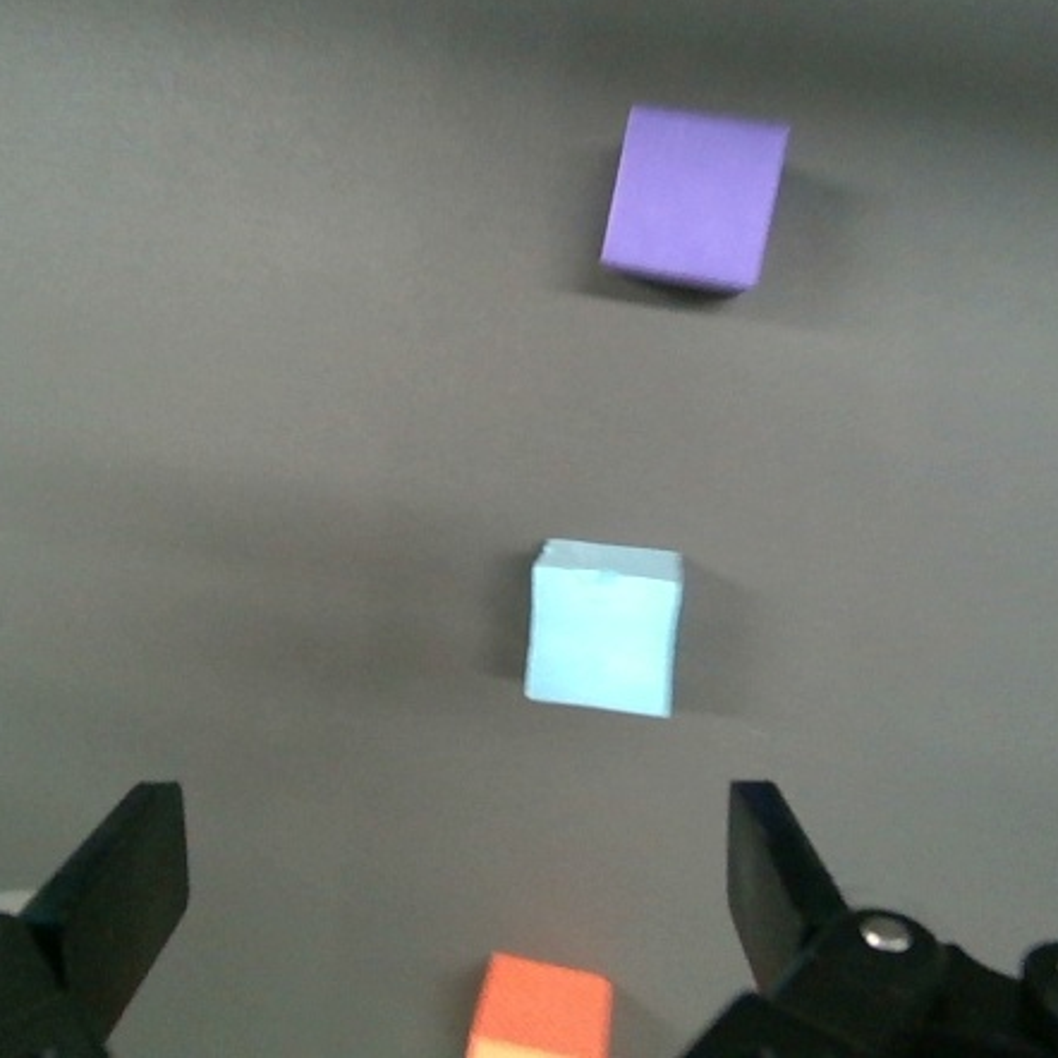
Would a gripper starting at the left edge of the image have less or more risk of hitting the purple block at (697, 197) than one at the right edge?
Less
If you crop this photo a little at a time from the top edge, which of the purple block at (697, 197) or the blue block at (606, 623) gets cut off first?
The purple block
